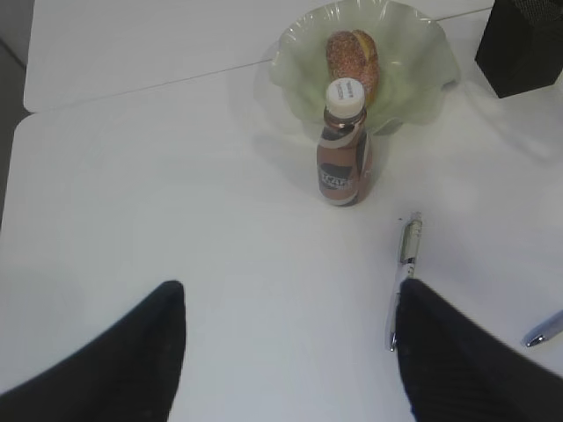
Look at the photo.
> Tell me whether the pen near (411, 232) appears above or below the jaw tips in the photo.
Above.
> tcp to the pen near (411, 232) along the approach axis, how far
12.2 inches.
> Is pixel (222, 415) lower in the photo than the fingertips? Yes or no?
Yes.
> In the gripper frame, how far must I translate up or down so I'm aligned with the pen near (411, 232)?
4.9 inches down.
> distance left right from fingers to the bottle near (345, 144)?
2.1 inches to the right.
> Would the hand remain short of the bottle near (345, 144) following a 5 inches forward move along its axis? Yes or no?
Yes.
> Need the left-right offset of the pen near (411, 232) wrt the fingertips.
5.2 inches to the right.
